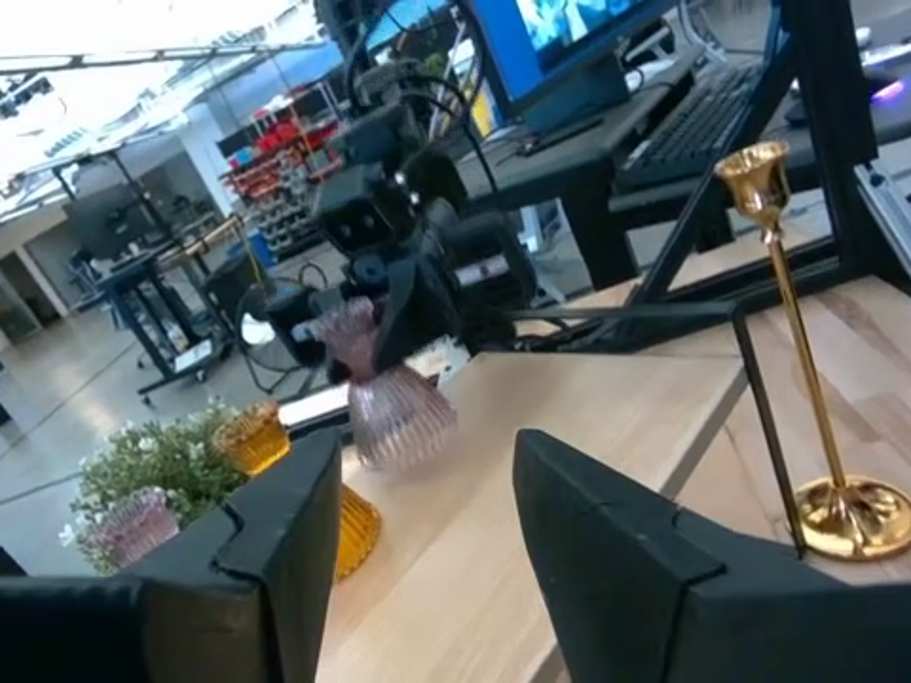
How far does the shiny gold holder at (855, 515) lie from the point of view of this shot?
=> 0.364 m.
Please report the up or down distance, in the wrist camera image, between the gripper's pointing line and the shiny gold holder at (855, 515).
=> 0.163 m down.
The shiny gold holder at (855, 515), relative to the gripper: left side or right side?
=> Right.
